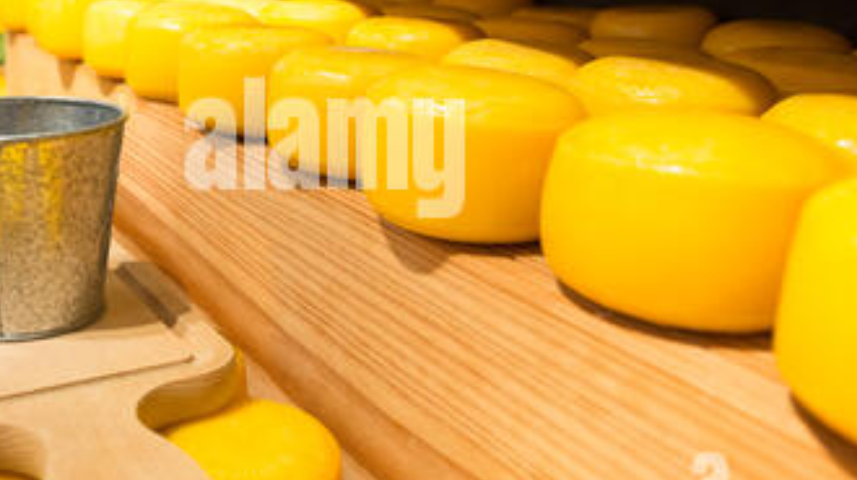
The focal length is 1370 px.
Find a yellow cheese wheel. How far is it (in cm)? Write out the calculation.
Position in the image: (679, 214)
Opposite edges: (541, 221), (837, 175)
Apparent size = √((837 − 541)² + (221 − 175)²) = 300 px
Real size ≈ 11.6 cm
Depth = focal length × real size / apparent size = 1370 × 11.6 / 300 = 53.0 cm
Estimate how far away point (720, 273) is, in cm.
52.4
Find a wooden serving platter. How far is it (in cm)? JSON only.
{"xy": [24, 385], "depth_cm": 61.4}
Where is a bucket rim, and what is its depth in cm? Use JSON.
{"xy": [9, 138], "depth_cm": 60.3}
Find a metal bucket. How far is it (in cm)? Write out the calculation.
Position in the image: (16, 211)
Opposite edges: (11, 99), (24, 338)
Apparent size = √((24 − 11)² + (338 − 99)²) = 239 px
Real size ≈ 11.1 cm
Depth = focal length × real size / apparent size = 1370 × 11.1 / 239 = 63.6 cm
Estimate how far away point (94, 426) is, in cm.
58.3
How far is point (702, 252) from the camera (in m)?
0.524
